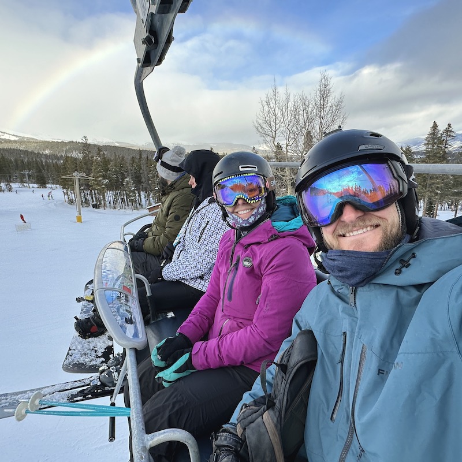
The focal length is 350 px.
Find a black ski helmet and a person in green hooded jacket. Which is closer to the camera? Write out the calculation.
Black ski helmet: at (349, 153), depth ≈ 70.3 cm
Person in green hooded jacket: at (166, 213), depth ≈ 194.8 cm
Compare the depths: 70.3 < 194.8
Closer to the camera: black ski helmet
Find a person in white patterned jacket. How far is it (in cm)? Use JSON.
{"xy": [189, 245], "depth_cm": 150.2}
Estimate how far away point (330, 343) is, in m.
0.684
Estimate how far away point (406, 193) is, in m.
0.695
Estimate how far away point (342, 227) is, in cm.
70.1
